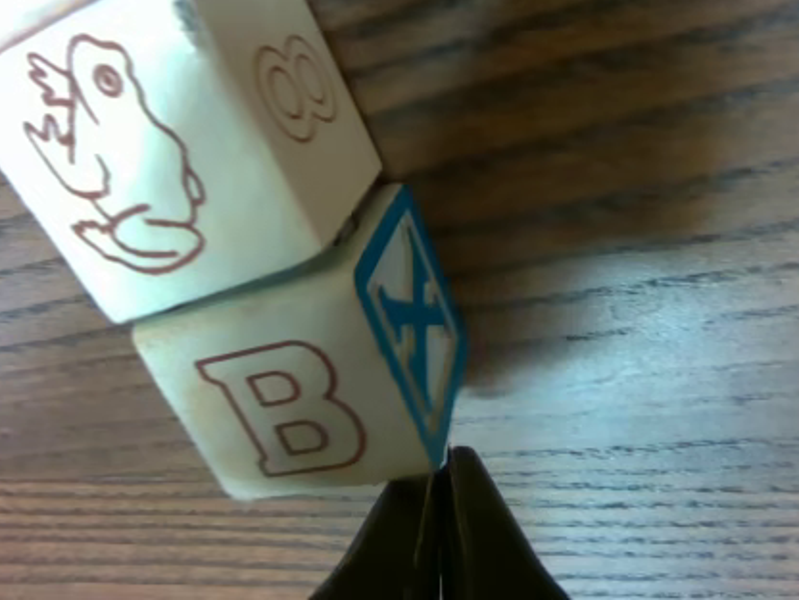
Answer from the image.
Planning a pinch grasp: is the block located at (164, 120) narrower than the 6 cm finger gap?
Answer:
yes
How far does the camera sit from the block located at (164, 120)?
Answer:
about 6.0 cm
